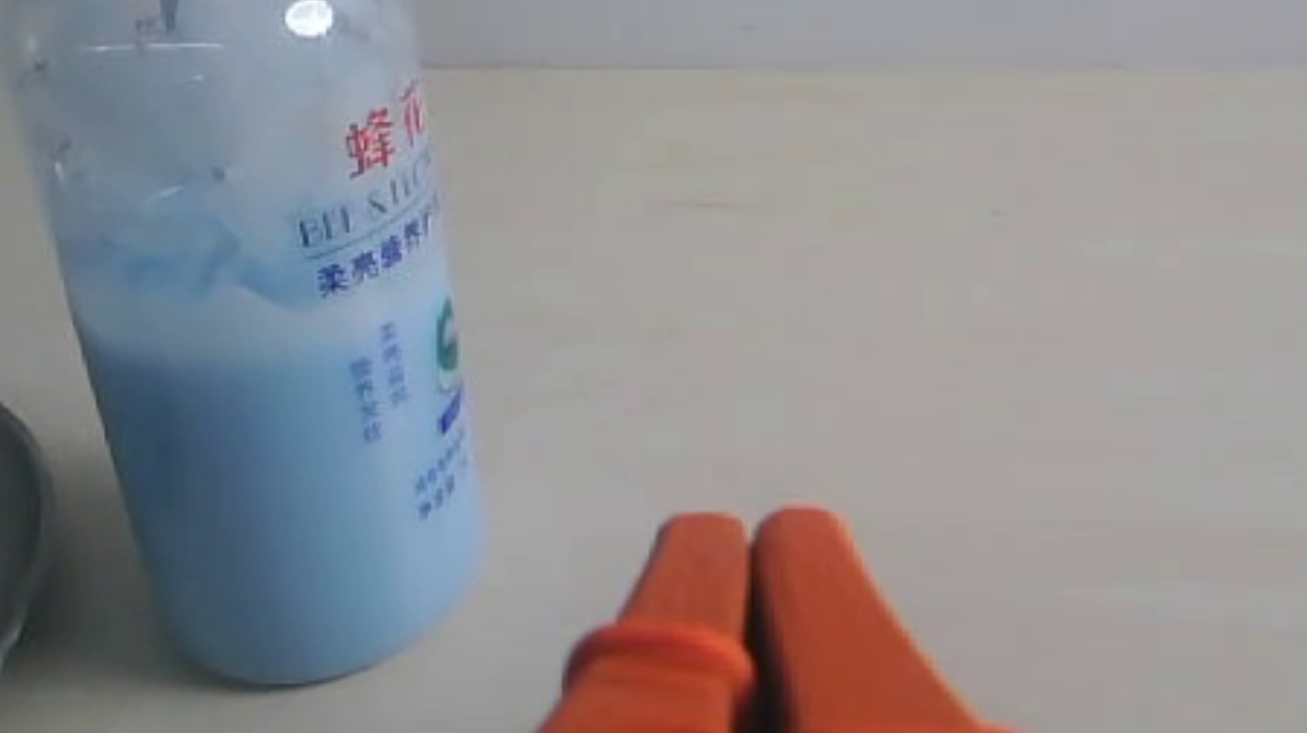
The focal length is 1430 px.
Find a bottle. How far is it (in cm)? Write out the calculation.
Position in the image: (216, 82)
Edges: (34, 169), (419, 63)
Apparent size = sqrt((419 - 34)^2 + (169 - 63)^2) = 399 px
True size: about 8.4 cm
Depth = focal length * true size / apparent size = 1430 * 8.4 / 399 = 30.1 cm
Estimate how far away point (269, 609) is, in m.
0.354
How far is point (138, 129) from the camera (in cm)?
29.6
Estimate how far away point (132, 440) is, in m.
0.338
